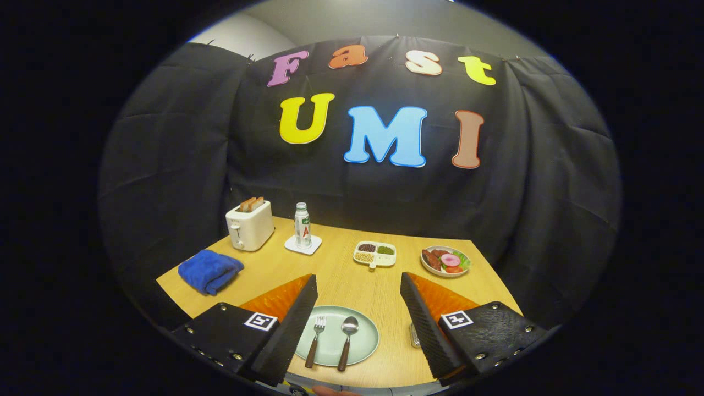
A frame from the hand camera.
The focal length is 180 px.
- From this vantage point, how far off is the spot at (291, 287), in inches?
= 4.6
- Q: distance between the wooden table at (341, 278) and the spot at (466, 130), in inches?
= 33.3
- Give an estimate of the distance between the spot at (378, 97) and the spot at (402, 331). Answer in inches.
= 38.3
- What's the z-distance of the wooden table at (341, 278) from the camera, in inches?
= 21.2
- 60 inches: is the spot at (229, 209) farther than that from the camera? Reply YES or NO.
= NO
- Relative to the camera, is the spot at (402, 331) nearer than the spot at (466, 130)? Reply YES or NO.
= YES
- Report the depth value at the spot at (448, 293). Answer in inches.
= 4.0
